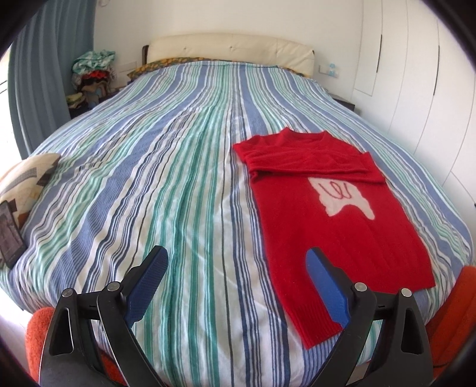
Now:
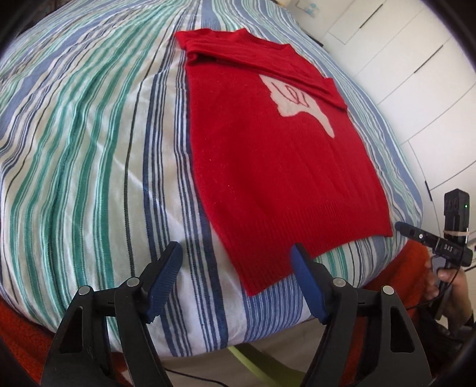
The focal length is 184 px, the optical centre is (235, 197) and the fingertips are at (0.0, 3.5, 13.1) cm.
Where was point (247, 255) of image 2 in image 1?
[307, 324]
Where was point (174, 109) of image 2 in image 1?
[250, 228]
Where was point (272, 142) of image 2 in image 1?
[323, 242]
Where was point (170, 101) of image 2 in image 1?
[246, 222]
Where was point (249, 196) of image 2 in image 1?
[308, 286]
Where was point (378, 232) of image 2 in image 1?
[419, 287]
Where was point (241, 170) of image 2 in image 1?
[301, 269]
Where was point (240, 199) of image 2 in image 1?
[302, 290]
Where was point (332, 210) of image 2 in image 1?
[372, 284]
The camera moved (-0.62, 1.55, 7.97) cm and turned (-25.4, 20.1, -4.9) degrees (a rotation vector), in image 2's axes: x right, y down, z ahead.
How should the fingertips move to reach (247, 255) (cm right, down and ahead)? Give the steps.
Match in image 1: (307, 324)
Lens distortion: too large to triangulate
Depth by eye ≈ 12.5 cm
Right of the camera ≈ 0.8 cm
Down from the camera ≈ 4.1 cm
Offset = (right, down, depth) - fingertips = (0.8, 4.1, 12.5) - (0.0, 3.5, 13.1) = (0.8, 0.6, -0.6) cm
Would closing now pinch that exact spot? yes
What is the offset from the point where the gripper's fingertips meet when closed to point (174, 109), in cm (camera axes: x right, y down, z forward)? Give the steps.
Match in image 1: (250, 228)
Lens distortion: too large to triangulate
Depth by eye ≈ 16.1 cm
Right of the camera ≈ -6.1 cm
Down from the camera ≈ -8.7 cm
Offset = (right, down, depth) - fingertips = (-6.1, -8.7, 16.1) - (0.0, 3.5, 13.1) = (-6.1, -12.2, 3.0) cm
Would closing now pinch that exact spot? no
